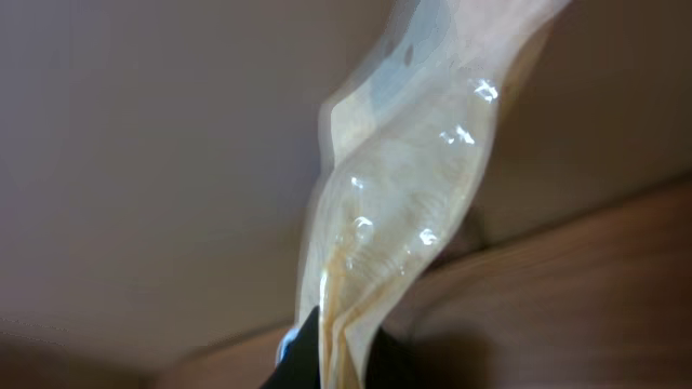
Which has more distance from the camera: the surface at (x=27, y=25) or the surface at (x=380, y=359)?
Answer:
the surface at (x=27, y=25)
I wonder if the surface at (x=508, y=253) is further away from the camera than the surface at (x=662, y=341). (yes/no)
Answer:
yes
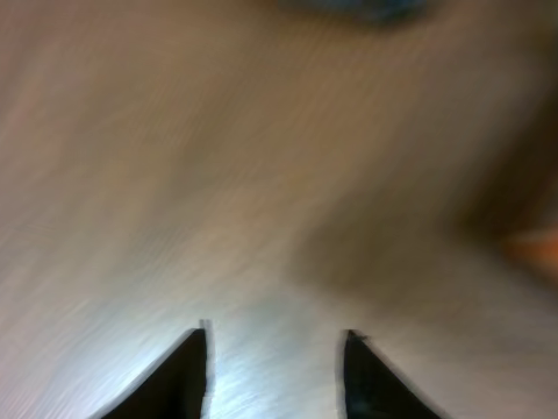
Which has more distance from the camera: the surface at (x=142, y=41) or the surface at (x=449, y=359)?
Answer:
the surface at (x=142, y=41)
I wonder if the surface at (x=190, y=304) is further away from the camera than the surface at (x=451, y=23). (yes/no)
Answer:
yes
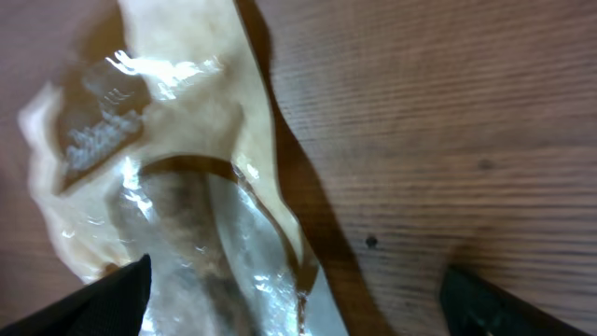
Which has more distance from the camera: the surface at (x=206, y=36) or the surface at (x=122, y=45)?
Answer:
the surface at (x=122, y=45)
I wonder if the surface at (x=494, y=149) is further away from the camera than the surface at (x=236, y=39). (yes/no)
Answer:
no
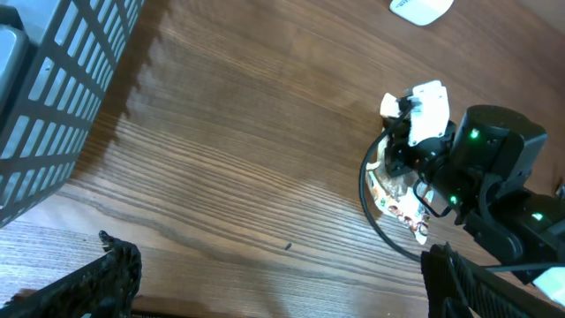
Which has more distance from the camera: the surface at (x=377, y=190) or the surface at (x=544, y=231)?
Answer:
the surface at (x=377, y=190)
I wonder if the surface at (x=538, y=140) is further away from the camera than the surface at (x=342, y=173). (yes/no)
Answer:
no
